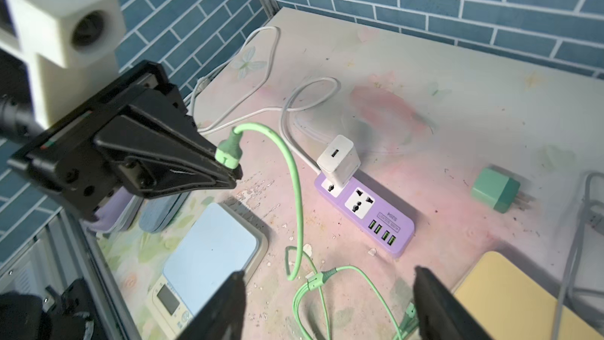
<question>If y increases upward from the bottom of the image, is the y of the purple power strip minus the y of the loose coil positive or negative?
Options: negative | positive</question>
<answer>positive</answer>
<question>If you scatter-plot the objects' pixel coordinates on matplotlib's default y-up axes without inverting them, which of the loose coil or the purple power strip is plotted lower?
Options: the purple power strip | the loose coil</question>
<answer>the purple power strip</answer>
